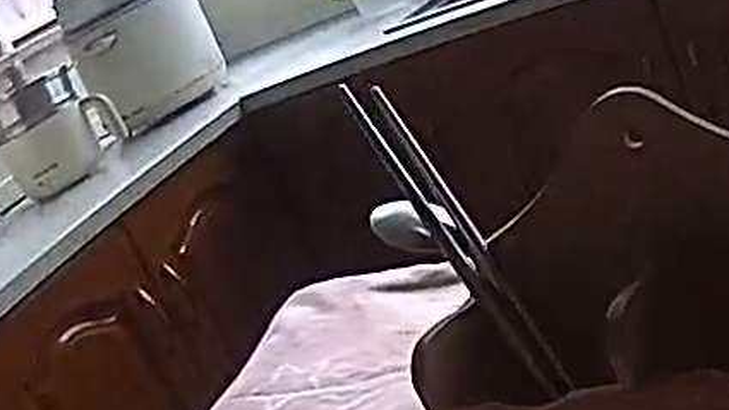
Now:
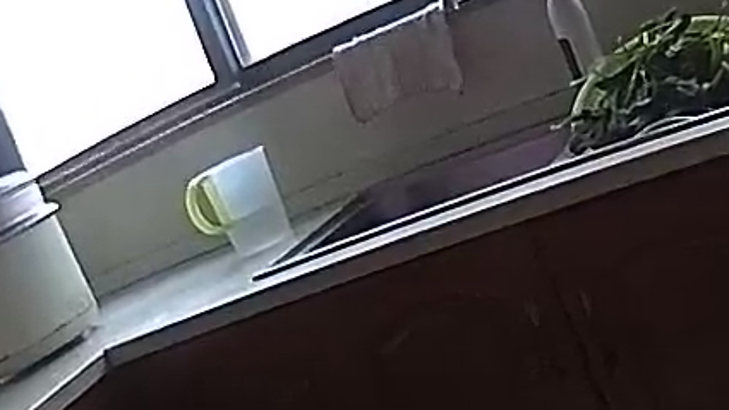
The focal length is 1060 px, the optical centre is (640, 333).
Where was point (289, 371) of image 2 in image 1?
[416, 114]
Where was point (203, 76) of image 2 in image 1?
out of view
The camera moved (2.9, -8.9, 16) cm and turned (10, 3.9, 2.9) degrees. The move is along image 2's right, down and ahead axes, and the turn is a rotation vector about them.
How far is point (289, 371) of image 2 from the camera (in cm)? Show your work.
In image 1: (416, 114)
Lens distortion: too large to triangulate
Depth ≈ 140.8 cm
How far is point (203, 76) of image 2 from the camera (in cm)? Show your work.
In image 1: out of view, so can't triangulate
Depth ≈ 205.0 cm
